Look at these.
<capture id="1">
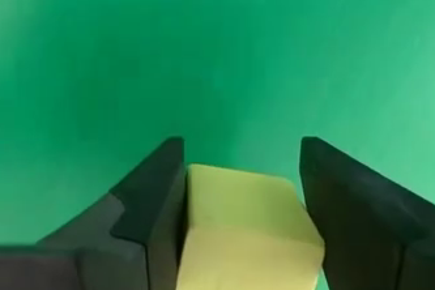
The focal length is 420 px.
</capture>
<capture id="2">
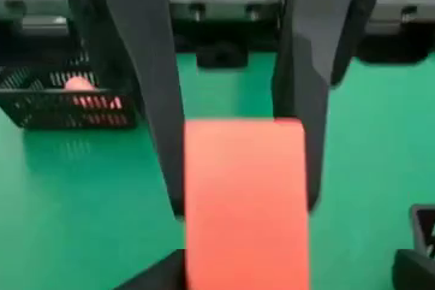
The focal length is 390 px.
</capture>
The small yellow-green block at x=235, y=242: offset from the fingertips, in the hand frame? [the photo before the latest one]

Left 4mm, down 3mm and back 27mm.

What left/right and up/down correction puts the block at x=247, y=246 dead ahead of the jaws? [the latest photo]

Left 12mm and up 15mm.

